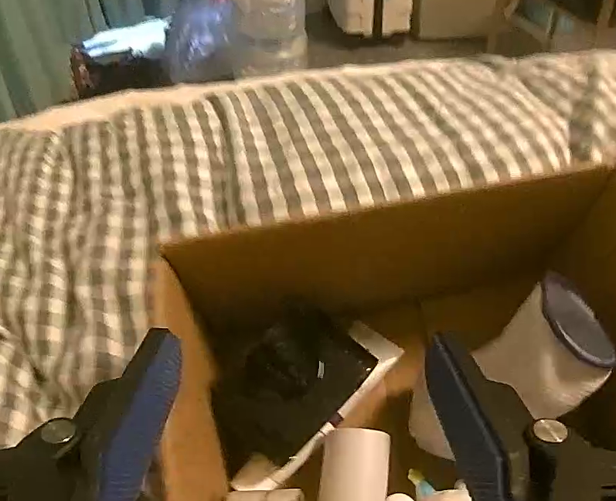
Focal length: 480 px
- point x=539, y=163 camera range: 31 centimetres.
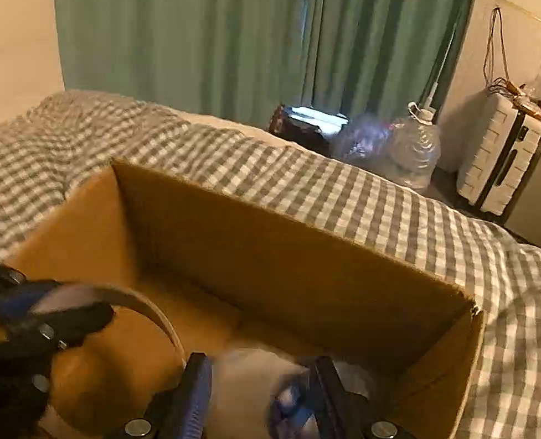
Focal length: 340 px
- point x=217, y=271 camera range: 22 centimetres.
